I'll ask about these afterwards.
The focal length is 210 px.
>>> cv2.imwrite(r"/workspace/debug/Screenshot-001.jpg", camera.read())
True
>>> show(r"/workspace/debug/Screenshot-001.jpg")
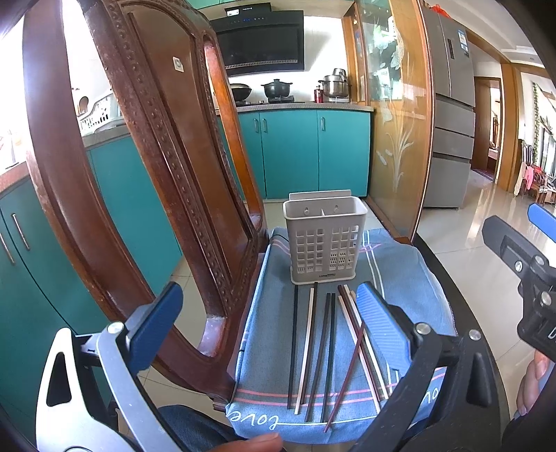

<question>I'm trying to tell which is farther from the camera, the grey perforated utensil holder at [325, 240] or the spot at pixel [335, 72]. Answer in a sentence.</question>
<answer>My answer is the spot at pixel [335, 72].</answer>
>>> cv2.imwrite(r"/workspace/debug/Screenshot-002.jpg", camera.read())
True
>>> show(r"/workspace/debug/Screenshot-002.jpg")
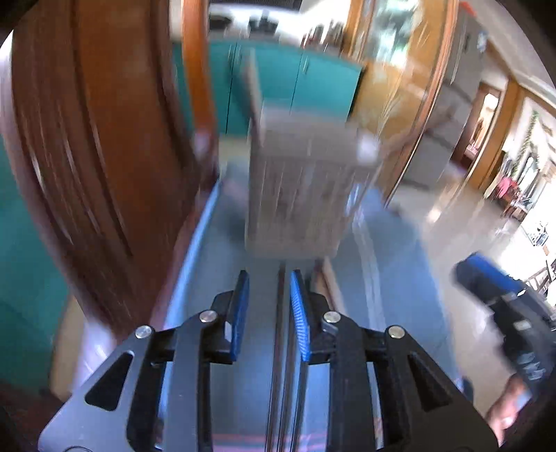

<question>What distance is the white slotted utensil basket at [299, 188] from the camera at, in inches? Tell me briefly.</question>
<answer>8.5 inches, roughly.</answer>
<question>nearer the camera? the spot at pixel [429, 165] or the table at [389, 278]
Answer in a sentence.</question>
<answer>Pretty sure it's the table at [389, 278].</answer>
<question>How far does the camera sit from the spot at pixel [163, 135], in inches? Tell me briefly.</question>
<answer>Estimated at 6.2 inches.</answer>
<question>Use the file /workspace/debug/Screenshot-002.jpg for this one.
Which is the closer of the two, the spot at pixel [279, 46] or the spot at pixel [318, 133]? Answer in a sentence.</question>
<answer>The spot at pixel [318, 133] is in front.</answer>
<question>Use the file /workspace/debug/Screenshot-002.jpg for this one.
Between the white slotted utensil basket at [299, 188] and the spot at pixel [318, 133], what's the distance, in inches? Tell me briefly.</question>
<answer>Approximately 3.1 inches.</answer>
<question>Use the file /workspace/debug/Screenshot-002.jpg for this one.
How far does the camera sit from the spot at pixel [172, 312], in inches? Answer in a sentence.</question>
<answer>The camera is 7.1 inches from the spot at pixel [172, 312].</answer>
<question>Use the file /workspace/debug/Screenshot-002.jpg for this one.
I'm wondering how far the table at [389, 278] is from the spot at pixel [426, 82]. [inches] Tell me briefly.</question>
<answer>Best guess: 35.8 inches.</answer>
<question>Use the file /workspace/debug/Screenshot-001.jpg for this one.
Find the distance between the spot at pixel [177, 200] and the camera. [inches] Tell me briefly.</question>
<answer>Depth: 7.9 inches.</answer>
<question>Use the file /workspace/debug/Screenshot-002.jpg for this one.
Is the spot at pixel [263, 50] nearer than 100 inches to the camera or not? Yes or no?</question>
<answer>Yes</answer>
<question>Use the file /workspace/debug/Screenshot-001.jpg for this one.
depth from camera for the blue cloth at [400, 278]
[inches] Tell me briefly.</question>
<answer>Depth: 14.5 inches.</answer>
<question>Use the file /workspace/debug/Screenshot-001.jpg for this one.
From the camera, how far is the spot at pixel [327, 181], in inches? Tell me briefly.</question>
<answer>Around 63.3 inches.</answer>
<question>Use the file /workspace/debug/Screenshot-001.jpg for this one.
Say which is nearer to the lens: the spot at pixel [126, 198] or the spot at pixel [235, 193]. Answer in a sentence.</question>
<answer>The spot at pixel [235, 193] is closer.</answer>
